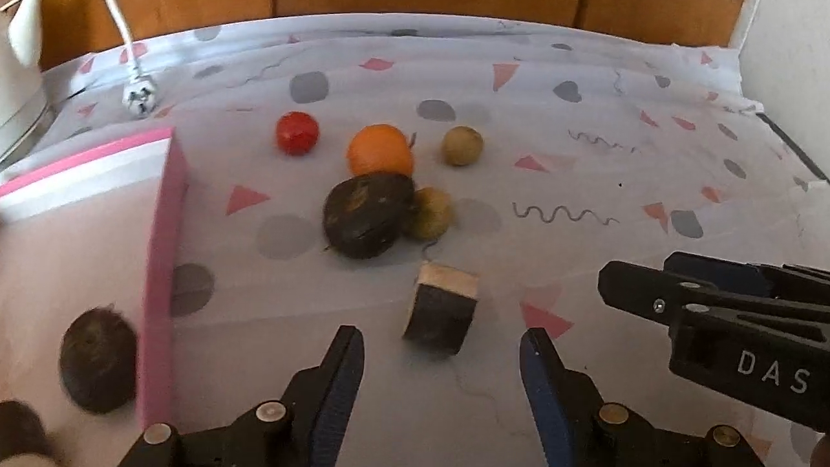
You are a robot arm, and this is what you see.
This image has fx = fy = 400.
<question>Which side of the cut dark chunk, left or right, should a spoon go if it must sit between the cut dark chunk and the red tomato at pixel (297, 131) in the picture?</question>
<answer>Left.</answer>
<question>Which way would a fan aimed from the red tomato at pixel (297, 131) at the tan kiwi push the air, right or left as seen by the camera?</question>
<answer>Right.</answer>
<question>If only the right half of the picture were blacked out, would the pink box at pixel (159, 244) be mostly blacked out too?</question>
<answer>No.</answer>
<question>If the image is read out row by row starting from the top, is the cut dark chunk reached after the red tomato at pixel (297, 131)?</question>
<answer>Yes.</answer>
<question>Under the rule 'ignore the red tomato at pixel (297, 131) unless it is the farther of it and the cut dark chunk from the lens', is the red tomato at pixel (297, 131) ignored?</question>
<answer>No.</answer>
